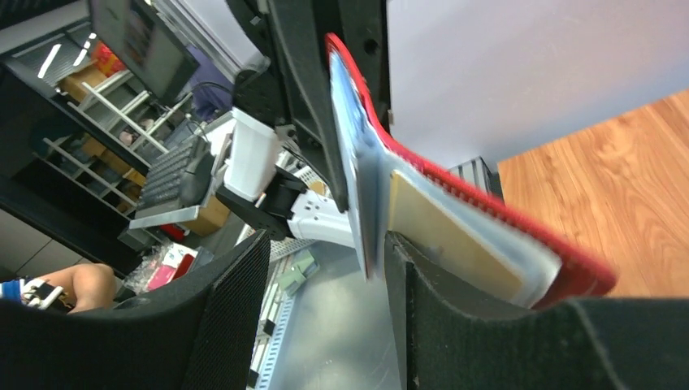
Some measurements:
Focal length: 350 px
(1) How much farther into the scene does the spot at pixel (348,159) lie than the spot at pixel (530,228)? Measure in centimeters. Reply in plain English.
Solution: The distance from the camera to the spot at pixel (348,159) exceeds that to the spot at pixel (530,228) by 4.2 cm.
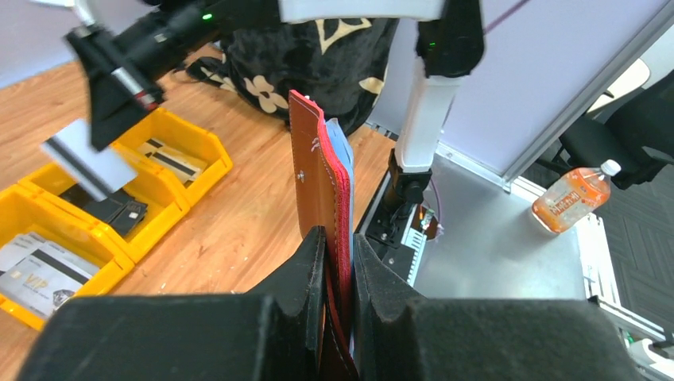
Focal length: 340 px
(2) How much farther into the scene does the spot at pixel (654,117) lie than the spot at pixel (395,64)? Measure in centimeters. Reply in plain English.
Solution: The distance from the camera to the spot at pixel (654,117) exceeds that to the spot at pixel (395,64) by 123.3 cm.
